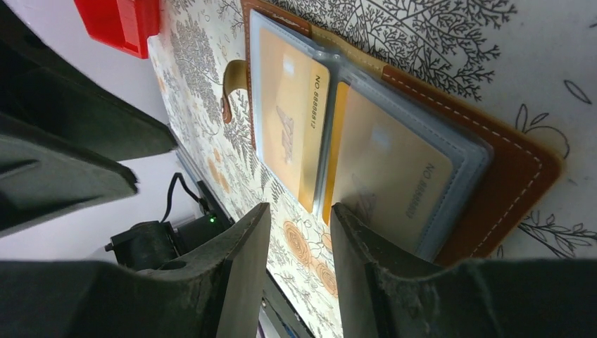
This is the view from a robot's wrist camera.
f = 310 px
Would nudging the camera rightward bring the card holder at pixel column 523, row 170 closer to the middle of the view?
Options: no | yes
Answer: yes
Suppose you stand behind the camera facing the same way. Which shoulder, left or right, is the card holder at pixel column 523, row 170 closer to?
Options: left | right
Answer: right
